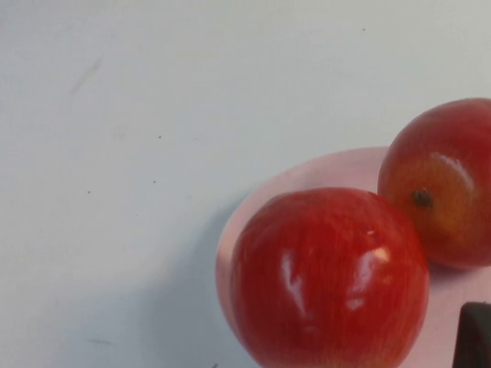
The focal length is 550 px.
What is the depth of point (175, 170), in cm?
36.2
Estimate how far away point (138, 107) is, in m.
0.422
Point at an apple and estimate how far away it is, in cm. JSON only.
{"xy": [331, 276], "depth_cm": 19.1}
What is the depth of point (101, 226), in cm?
32.5
